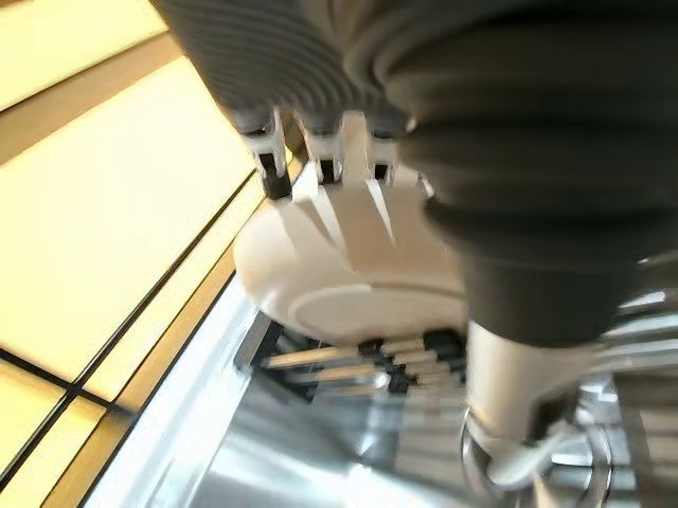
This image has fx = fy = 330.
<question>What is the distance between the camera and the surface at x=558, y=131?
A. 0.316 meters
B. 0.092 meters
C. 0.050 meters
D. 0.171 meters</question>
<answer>C</answer>
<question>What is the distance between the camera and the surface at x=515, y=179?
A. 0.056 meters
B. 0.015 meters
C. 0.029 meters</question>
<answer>A</answer>
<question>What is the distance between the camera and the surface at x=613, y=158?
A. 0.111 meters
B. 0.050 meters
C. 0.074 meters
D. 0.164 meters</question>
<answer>B</answer>
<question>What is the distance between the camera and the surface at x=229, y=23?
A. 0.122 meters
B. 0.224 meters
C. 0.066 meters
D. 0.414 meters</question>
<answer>C</answer>
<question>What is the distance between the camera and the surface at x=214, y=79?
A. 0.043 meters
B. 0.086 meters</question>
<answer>B</answer>
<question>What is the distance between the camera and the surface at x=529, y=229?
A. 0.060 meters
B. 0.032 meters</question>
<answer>A</answer>
